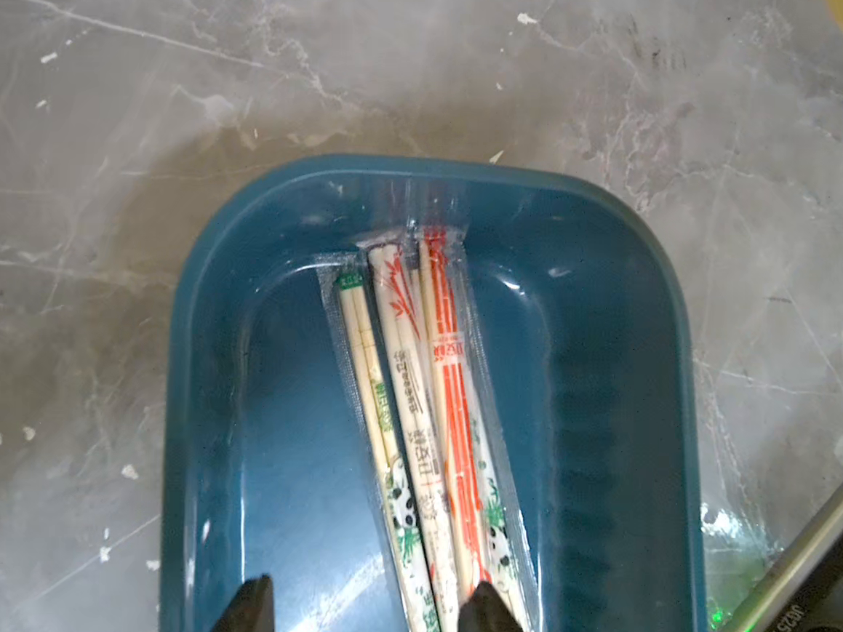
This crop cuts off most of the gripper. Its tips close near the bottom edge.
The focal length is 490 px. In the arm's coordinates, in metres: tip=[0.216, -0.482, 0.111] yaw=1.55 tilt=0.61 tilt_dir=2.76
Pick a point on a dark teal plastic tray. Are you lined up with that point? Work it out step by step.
Dark teal plastic tray: pixel (270, 474)
Spot straight below the gripper: (296, 498)
Offset right in the picture ~ -0.009 m
Offset up in the picture ~ 0.010 m
Picture right, in the arm's axes = (cos(yaw), sin(yaw)) = (cos(1.55), sin(1.55)) = (0.021, 1.000)
Picture up, in the arm's axes = (-sin(yaw), cos(yaw)) = (-1.000, 0.021)
Move = offset right * picture right + offset up * picture up = -0.009 * (0.021, 1.000) + 0.010 * (-1.000, 0.021) = (-0.010, -0.009) m
New position = tip + move = (0.216, -0.482) + (-0.010, -0.009) = (0.206, -0.491) m
Distance to move = sqrt((-0.010)**2 + (-0.009)**2) = 0.013 m
Lined up (within 0.02 m)? 0.013 < 0.02, so yes
